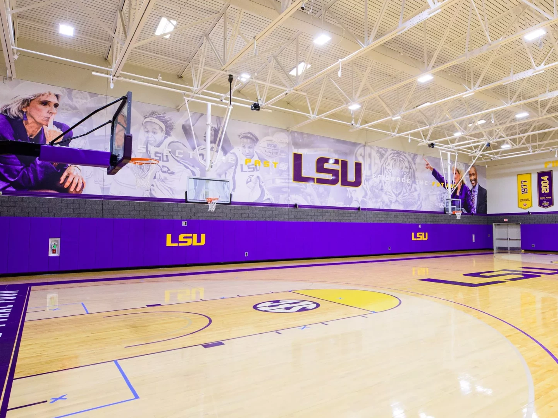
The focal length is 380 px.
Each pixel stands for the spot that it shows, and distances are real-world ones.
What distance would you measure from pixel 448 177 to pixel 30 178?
58.8ft

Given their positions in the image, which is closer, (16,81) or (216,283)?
(216,283)

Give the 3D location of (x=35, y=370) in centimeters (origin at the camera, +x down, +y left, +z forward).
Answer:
(139, 209, 336)

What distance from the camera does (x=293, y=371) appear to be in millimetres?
3227

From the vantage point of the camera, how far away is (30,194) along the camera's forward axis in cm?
1050

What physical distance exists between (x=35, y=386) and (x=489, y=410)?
331 centimetres

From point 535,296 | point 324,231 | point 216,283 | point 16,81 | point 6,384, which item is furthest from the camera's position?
point 324,231

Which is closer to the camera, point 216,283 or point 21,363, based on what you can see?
point 21,363

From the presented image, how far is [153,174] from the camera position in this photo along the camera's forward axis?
12220 mm

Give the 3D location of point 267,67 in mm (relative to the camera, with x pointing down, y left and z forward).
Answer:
(-4639, 367, 12339)

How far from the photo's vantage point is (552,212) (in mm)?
19333

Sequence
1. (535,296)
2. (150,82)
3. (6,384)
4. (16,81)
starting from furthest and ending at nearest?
1. (150,82)
2. (16,81)
3. (535,296)
4. (6,384)

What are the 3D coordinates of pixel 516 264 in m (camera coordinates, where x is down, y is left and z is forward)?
(2.03, -8.63, 13.16)

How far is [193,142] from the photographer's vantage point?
42.3ft

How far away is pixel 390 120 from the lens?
1743 cm

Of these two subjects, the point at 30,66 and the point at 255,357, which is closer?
the point at 255,357

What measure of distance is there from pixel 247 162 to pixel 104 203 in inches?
193

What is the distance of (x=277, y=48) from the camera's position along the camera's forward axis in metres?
10.5

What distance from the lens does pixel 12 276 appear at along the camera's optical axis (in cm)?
1022

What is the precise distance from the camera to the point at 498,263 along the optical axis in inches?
536

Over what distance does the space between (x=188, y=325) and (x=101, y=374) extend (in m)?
1.66

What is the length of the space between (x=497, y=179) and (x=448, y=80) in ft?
42.2

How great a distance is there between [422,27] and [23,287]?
11233 mm
